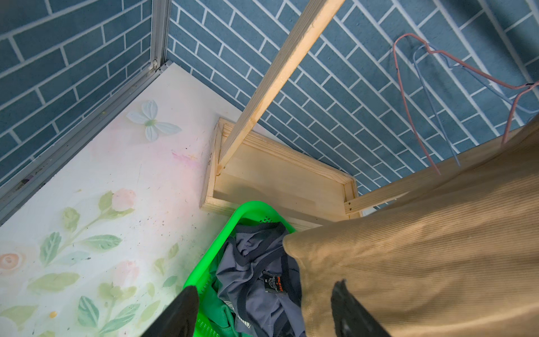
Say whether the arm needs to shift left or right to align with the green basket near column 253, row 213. Left
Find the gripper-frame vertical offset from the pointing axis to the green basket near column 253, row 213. Down by 6.5 inches
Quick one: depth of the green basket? 16.7 inches
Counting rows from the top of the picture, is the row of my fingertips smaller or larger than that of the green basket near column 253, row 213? Larger
